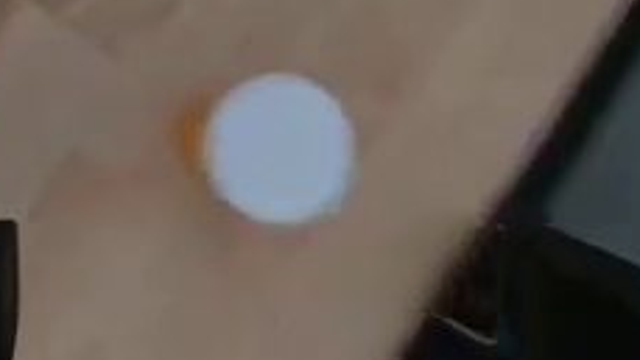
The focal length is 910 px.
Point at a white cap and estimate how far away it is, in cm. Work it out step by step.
Position in the image: (280, 146)
Opposite edges: (205, 150), (353, 150)
Size in the image = 353 - 205 = 148 px
True size ≈ 4.6 cm
Distance = focal length * true size / size in the image = 910 * 4.6 / 148 = 28.3 cm
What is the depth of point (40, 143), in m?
0.327
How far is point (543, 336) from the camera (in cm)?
9.5
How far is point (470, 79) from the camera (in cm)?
36.0
